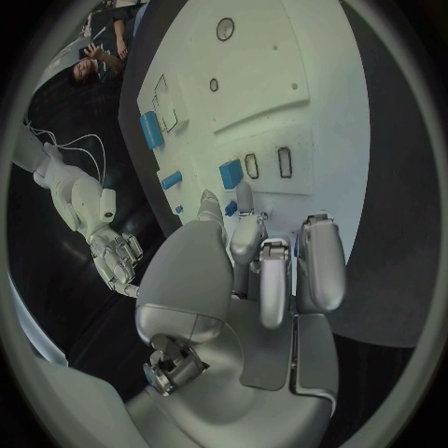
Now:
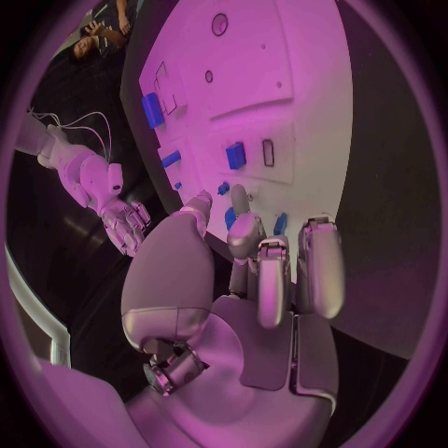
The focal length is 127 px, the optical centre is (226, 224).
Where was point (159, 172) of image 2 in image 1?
[158, 196]
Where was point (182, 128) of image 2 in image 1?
[183, 146]
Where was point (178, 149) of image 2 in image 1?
[179, 170]
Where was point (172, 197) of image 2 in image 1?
[172, 222]
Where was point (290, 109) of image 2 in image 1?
[306, 113]
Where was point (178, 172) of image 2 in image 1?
[179, 194]
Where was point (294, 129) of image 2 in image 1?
[311, 134]
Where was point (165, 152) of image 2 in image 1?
[165, 174]
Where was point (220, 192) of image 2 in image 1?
[228, 213]
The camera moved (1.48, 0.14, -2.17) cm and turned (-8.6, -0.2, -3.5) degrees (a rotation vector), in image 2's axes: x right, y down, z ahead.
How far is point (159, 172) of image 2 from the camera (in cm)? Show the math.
Match in image 1: (158, 196)
Lens distortion: too large to triangulate
Depth by eye ≈ 40.7 cm
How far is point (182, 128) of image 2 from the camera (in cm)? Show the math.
Match in image 1: (183, 146)
Lens distortion: too large to triangulate
Depth by eye ≈ 19.7 cm
